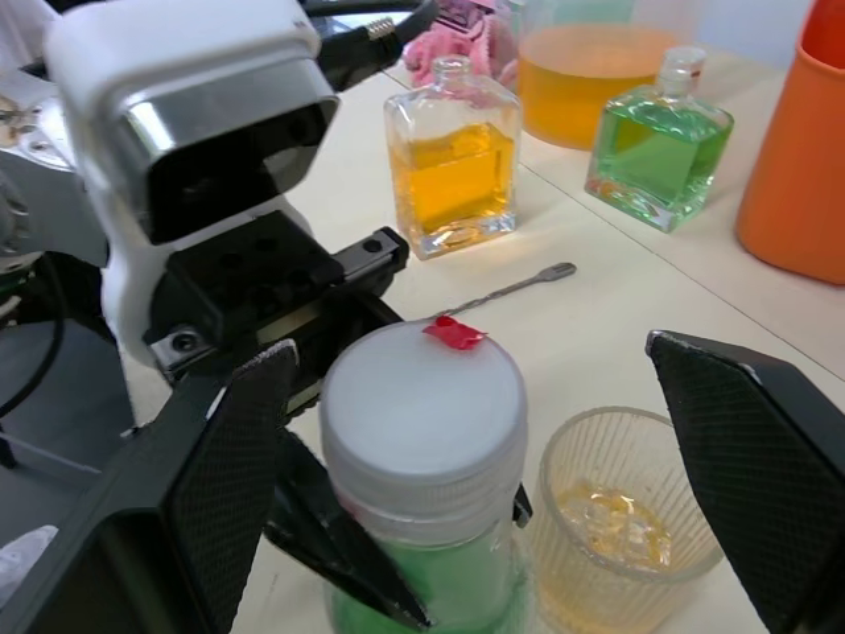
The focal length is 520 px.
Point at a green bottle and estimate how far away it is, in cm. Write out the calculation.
Location: (662, 139)
Edge pixels: (605, 111), (721, 155)
Size in pixels = √((721 − 605)² + (155 − 111)²) = 124 px
Real size ≈ 10.1 cm
Depth = focal length × real size / size in pixels = 520 × 10.1 / 124 = 42.4 cm
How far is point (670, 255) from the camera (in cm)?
41.6
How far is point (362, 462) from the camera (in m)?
0.09
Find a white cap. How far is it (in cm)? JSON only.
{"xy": [424, 423], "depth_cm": 9.5}
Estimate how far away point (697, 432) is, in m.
0.09
